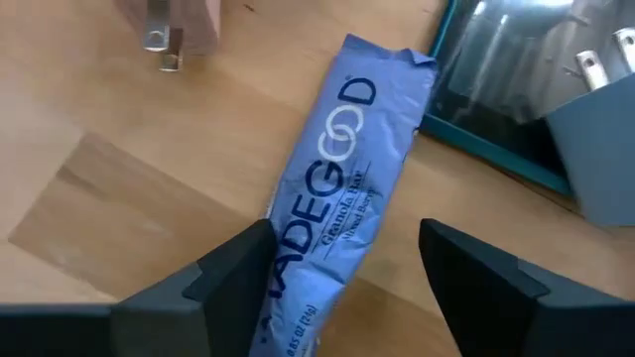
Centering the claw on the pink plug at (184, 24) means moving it 54 millimeters to the left and 67 millimeters up.
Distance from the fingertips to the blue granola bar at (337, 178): 22 millimeters.
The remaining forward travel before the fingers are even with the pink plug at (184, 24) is 18 millimeters.
